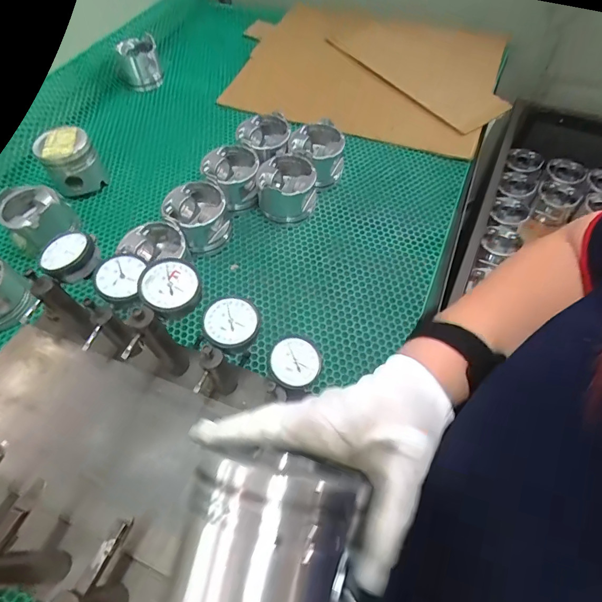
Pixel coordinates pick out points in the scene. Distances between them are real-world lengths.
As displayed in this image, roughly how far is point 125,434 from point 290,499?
28.2cm

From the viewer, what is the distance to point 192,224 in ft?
2.15

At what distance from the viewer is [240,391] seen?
1.398 feet

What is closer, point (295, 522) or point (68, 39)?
point (295, 522)

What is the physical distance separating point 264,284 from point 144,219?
295mm

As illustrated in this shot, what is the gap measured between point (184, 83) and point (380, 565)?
1.12 meters

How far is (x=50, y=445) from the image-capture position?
40.7 centimetres

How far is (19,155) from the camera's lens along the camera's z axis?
87.3 cm

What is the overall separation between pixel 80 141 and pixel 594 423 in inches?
34.11

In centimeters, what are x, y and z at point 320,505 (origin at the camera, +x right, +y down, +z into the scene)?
(0.9, 9.8, 19.5)

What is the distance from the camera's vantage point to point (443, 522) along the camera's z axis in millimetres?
222

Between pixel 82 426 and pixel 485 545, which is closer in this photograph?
pixel 485 545

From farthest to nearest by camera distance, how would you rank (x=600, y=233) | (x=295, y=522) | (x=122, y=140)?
(x=122, y=140), (x=600, y=233), (x=295, y=522)

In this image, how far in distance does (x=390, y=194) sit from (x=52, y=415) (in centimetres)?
69.8

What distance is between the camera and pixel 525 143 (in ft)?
5.10

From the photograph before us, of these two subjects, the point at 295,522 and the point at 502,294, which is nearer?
the point at 295,522

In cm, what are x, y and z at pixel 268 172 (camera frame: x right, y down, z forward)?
(-5.8, -23.1, 72.6)

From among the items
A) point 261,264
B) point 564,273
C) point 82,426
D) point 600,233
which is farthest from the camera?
point 261,264

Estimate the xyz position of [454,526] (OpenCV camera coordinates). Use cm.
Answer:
(8.2, 12.1, 21.7)

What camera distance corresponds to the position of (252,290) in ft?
2.22

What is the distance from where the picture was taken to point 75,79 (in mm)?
980

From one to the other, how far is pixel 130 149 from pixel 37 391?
75.8 centimetres

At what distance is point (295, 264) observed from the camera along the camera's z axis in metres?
0.71
